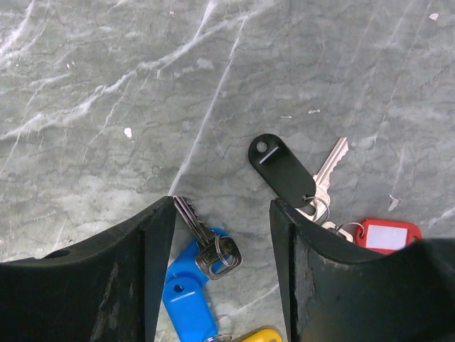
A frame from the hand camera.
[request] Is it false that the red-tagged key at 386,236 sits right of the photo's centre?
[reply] no
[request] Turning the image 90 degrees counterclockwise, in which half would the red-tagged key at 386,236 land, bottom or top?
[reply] top
